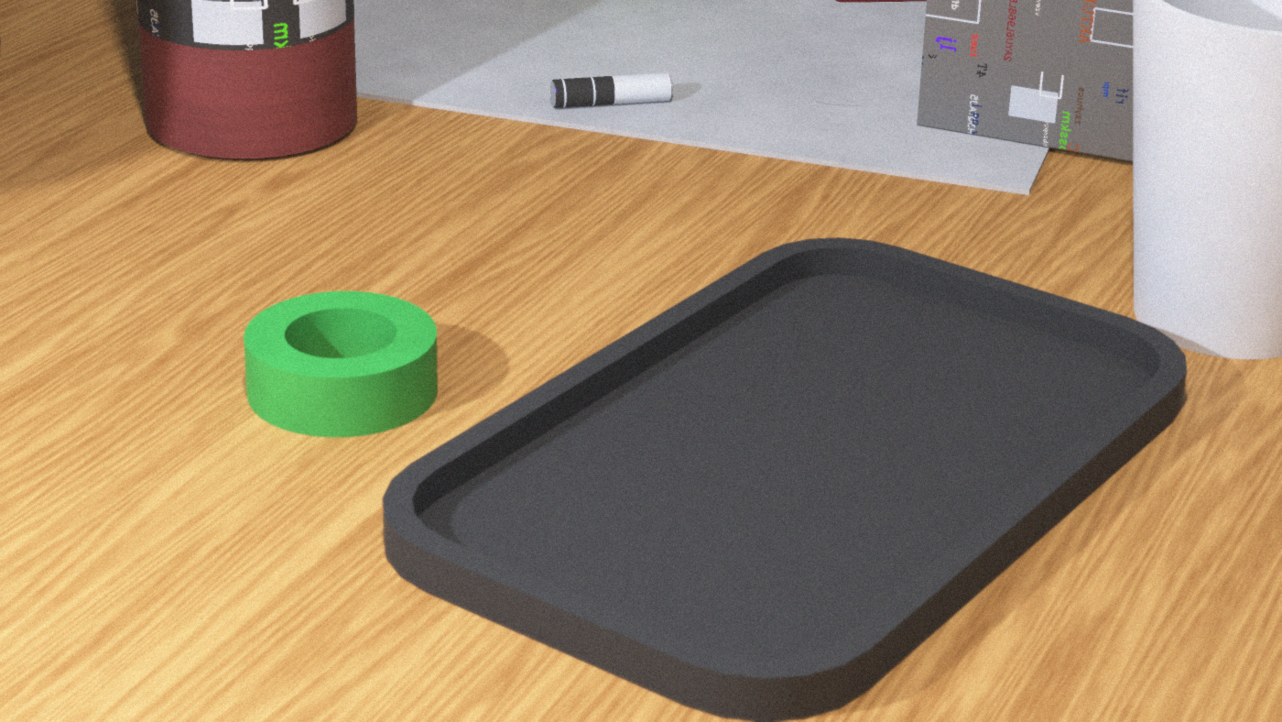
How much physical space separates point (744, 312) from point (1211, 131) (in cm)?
15.1

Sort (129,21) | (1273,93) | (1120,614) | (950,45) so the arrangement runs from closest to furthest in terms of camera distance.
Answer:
(1120,614)
(1273,93)
(950,45)
(129,21)

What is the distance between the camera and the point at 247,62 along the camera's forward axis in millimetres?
848

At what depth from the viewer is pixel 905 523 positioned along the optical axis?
65.4cm

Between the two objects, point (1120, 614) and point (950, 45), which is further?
point (950, 45)

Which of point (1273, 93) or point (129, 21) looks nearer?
point (1273, 93)

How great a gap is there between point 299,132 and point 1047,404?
11.64 inches

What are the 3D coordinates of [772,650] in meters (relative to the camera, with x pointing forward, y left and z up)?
(0.600, -0.032, -0.070)

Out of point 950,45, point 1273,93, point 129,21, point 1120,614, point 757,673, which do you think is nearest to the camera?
point 757,673

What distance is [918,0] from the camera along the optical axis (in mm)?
1028

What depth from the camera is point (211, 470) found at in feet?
2.219

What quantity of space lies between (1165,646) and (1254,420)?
12.7cm

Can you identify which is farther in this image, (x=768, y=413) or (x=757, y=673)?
(x=768, y=413)

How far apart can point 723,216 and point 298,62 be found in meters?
0.157

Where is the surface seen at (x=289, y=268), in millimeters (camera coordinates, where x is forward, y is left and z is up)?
(791, 112, 29)

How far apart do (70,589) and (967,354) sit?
27.6 cm

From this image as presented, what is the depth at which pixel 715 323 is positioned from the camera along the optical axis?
754 mm

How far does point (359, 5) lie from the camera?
39.69 inches

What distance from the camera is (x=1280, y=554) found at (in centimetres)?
65.1

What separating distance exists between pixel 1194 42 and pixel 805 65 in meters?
0.273

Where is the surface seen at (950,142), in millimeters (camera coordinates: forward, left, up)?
(893, -112, 79)

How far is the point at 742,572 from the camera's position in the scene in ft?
2.071

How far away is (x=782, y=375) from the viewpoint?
0.727 m
